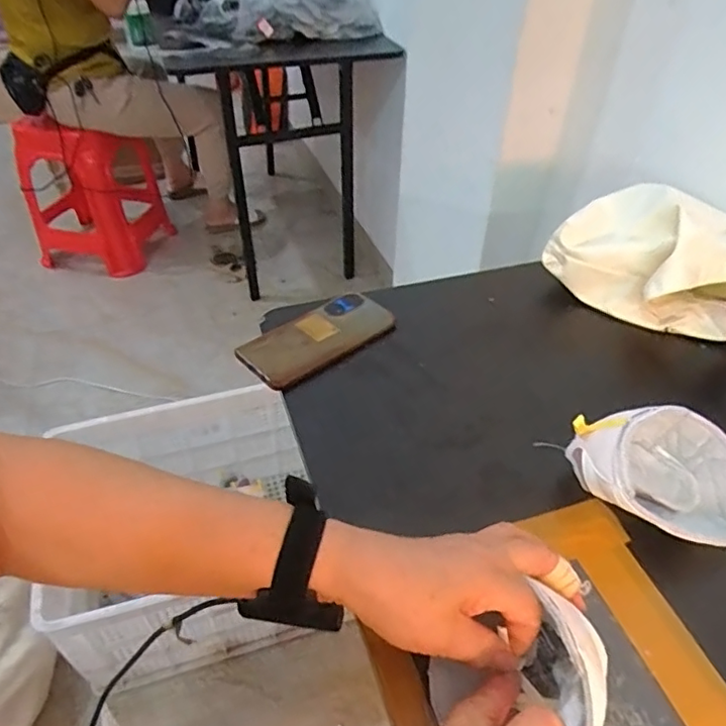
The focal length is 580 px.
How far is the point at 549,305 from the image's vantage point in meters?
0.70

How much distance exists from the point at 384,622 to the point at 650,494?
0.25 m

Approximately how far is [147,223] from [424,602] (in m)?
2.16

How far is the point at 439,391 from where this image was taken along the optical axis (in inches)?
22.74

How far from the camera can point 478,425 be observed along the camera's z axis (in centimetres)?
53.9

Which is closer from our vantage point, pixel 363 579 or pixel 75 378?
pixel 363 579

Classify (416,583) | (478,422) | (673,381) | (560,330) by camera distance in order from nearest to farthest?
(416,583)
(478,422)
(673,381)
(560,330)

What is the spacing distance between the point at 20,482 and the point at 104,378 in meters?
1.55

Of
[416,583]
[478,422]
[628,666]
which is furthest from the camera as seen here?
[478,422]

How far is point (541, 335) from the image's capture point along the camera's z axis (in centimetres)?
66.4

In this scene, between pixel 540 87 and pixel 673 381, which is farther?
pixel 540 87

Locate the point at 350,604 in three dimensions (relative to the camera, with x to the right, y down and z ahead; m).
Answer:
(-0.007, 0.141, 0.330)

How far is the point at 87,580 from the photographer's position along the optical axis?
0.34 m

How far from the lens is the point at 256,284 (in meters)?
2.01

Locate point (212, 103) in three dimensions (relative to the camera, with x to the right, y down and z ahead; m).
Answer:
(-0.482, -0.826, 1.884)

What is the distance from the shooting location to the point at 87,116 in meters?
1.79

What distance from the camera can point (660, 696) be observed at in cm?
35.9

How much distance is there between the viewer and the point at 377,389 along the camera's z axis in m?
0.58

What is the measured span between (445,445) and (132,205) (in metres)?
2.08

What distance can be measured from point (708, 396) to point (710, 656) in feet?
0.98

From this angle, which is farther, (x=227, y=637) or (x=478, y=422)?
(x=227, y=637)

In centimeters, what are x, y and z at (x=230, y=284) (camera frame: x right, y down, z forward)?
(-46.8, -27.6, 205.1)

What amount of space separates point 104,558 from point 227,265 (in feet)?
6.17
